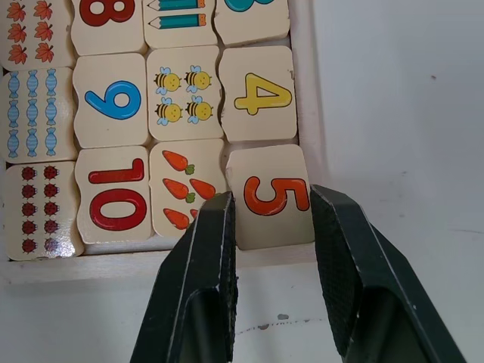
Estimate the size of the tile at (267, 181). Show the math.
Physical size ≈ 3.4 cm
Edges: (263, 147), (275, 246)
Size in pixels = √((275 - 263)² + (246 - 147)²) = 100 px
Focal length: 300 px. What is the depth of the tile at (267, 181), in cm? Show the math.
Depth = focal length × physical size / size in pixels = 300 × 3.4 / 100 = 10.2 cm
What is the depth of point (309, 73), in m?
0.111
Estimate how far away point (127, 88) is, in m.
0.110
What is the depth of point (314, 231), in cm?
9.6
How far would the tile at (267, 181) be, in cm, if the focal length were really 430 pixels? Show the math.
Depth = focal length × physical size / size in pixels = 430 × 3.4 / 100 = 14.6 cm
